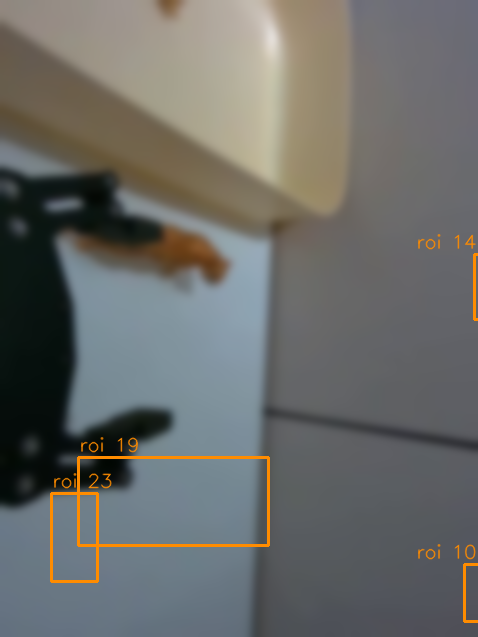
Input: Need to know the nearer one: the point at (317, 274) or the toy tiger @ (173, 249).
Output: the toy tiger @ (173, 249)
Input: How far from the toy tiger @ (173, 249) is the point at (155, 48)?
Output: approx. 18.0cm
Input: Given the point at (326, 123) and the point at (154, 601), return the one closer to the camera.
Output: the point at (154, 601)
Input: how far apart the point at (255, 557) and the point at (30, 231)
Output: approx. 38.5cm
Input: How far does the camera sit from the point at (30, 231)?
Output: approx. 10.7cm
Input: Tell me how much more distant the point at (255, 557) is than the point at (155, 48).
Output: approx. 7.1cm
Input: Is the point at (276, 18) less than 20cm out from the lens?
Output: nope
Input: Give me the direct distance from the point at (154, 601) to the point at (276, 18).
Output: approx. 54.3cm
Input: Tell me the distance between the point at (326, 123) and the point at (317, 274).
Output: approx. 14.6cm
